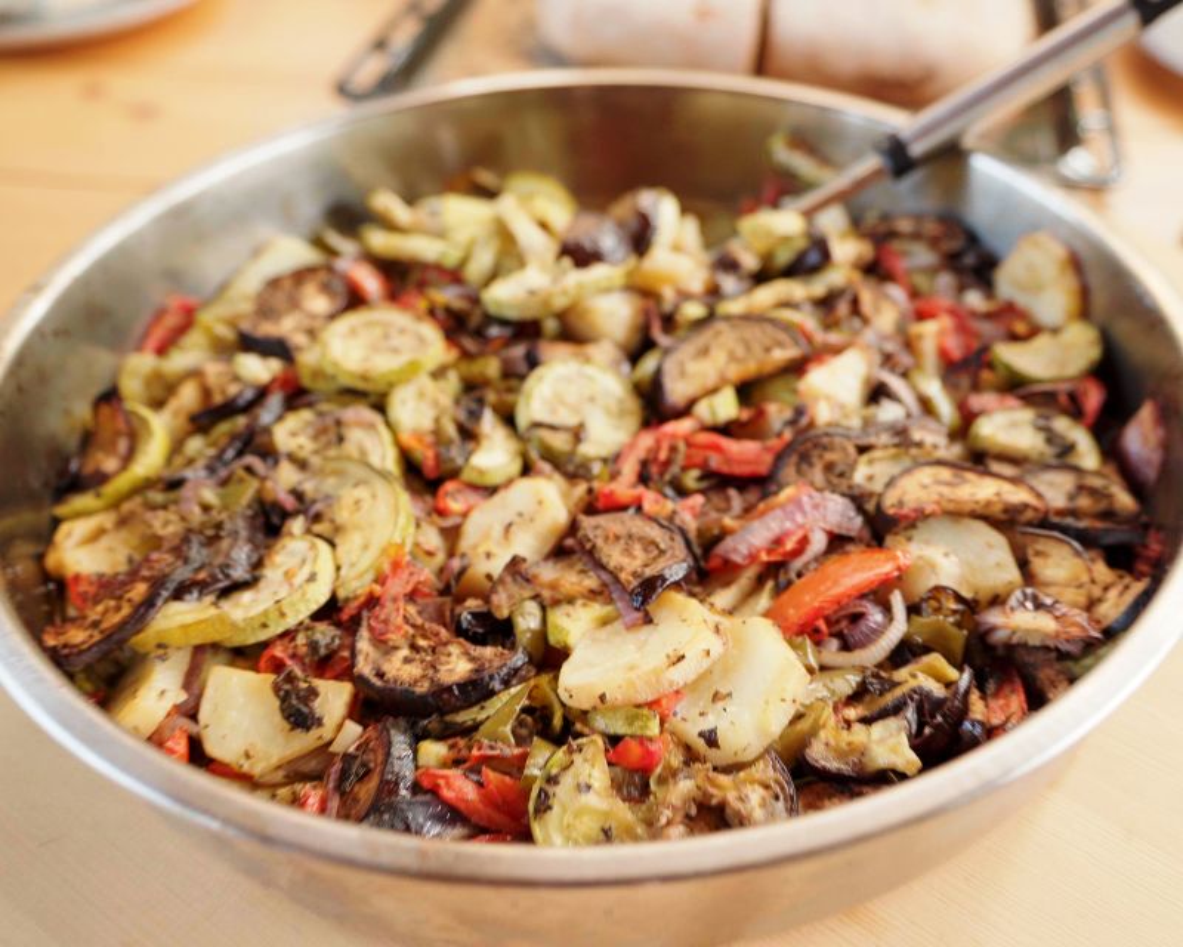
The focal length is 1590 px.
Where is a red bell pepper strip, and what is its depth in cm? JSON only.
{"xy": [834, 588], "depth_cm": 46.1}
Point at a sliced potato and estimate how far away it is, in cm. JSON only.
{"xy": [643, 654], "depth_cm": 43.6}
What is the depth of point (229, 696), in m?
0.453
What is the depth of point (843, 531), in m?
0.483
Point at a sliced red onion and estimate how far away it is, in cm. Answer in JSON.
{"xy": [790, 521], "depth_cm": 48.1}
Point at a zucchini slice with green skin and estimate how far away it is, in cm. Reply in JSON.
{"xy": [358, 520], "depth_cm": 49.0}
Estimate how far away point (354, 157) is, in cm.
64.7
